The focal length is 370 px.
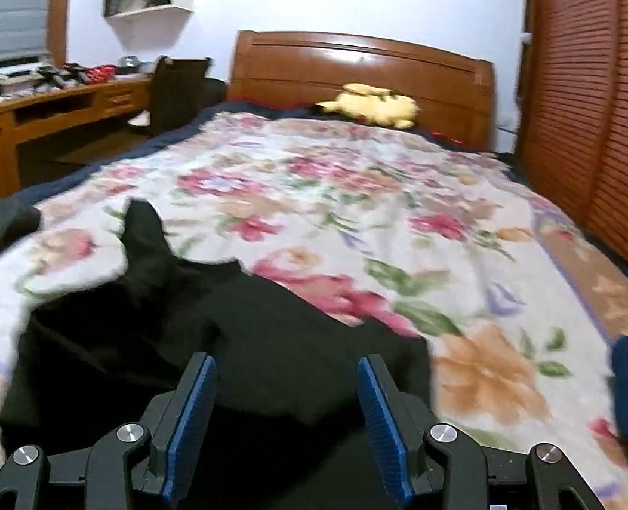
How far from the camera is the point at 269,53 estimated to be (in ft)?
5.926

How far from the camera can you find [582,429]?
0.903 feet

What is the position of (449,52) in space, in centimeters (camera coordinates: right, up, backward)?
(72.7, 106.0, -163.9)

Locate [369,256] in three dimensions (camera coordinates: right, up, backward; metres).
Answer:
(0.089, -0.002, -0.583)

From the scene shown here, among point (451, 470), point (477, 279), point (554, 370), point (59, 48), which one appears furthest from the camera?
point (59, 48)

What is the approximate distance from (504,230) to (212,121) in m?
1.349

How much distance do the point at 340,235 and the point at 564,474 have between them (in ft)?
1.940

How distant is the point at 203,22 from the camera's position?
1.840 m

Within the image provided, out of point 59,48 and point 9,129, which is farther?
point 59,48

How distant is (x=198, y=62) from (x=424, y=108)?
1115 mm

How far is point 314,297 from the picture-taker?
0.471 meters

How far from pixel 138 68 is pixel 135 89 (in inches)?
17.75

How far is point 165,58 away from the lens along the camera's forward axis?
47.50 inches

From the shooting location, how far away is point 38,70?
1270 millimetres

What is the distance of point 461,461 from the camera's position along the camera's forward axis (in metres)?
0.065

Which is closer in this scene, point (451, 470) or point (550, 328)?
point (451, 470)

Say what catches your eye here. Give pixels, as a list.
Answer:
- black garment [230,341]

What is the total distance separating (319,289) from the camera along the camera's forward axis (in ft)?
1.603
